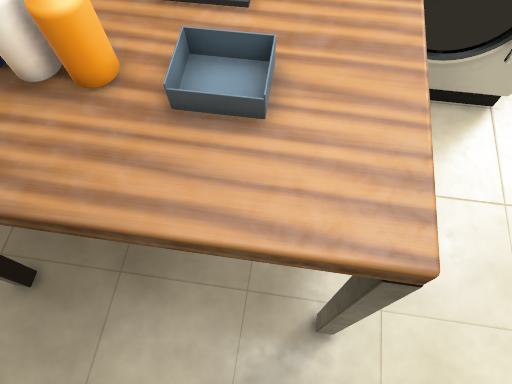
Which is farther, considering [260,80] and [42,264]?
[42,264]

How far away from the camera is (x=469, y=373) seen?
1.153 m

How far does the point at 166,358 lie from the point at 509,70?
1577mm

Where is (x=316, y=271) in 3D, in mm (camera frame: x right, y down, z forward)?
(210, 276, 1299)

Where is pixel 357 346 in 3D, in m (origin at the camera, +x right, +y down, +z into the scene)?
(0.324, 0.493, 1.193)

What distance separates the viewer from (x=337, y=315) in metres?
0.856

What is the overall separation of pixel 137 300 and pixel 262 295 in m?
0.424

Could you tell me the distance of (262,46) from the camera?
0.601 metres

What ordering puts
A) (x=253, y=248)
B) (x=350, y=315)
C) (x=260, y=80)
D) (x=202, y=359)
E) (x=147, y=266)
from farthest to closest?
1. (x=147, y=266)
2. (x=202, y=359)
3. (x=350, y=315)
4. (x=260, y=80)
5. (x=253, y=248)

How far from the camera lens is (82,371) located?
46.33 inches

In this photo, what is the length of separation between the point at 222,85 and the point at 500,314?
1202 millimetres

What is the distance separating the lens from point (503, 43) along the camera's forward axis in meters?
1.250

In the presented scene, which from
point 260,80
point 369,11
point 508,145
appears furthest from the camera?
point 508,145

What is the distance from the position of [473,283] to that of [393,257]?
99.5cm

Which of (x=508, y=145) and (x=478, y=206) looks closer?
(x=478, y=206)

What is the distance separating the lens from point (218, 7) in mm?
692

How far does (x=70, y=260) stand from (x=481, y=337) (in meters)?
1.407

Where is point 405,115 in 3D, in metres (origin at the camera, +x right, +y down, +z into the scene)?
(0.231, -0.118, 0.578)

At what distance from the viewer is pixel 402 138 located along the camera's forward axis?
1.838ft

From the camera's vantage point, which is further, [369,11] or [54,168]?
[369,11]

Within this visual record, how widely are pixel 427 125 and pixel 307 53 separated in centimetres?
23.0

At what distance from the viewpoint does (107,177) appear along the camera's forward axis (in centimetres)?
54.1

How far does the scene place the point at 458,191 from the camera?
1.420 meters
